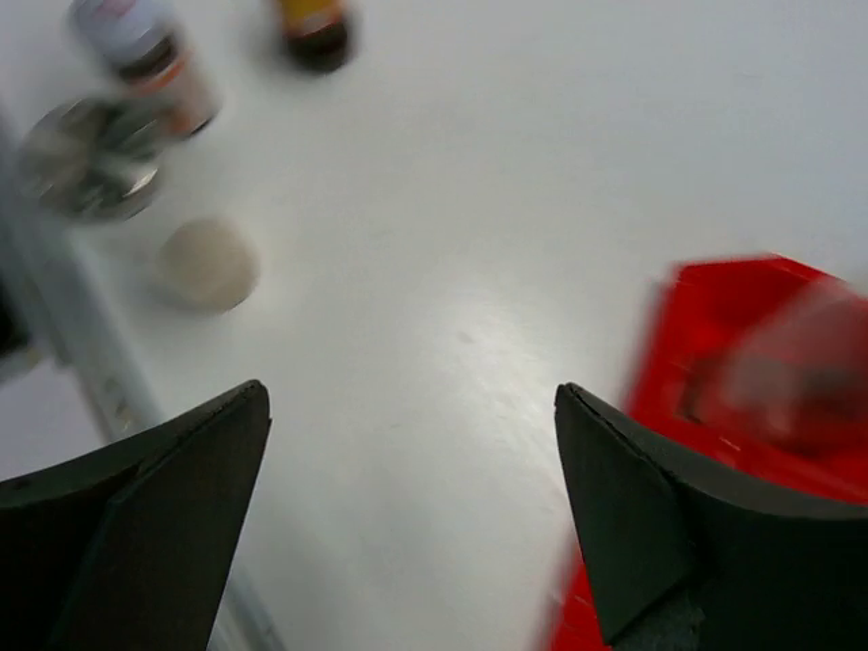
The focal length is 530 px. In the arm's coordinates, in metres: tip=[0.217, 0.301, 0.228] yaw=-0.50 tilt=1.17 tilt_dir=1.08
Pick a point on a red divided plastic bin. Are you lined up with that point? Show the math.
Red divided plastic bin: pixel (715, 301)
Spot straight below the gripper: (430, 449)
Gap right in the picture ≈ 0.185 m
Gap up in the picture ≈ 0.092 m
Picture right, in the arm's axes = (cos(yaw), sin(yaw)) = (cos(-0.50), sin(-0.50)) = (0.878, -0.479)
Picture up, in the arm's axes = (-sin(yaw), cos(yaw)) = (0.479, 0.878)
Move = gap right × picture right + gap up × picture up = 0.185 × (0.878, -0.479) + 0.092 × (0.479, 0.878) = (0.206, -0.008) m
Target = tip + move = (0.217, 0.301) + (0.206, -0.008) = (0.423, 0.293) m
Distance to move = √(0.206² + (-0.008)²) = 0.206 m
Lined up (within 0.02 m)? 0.206 ≥ 0.02, so no
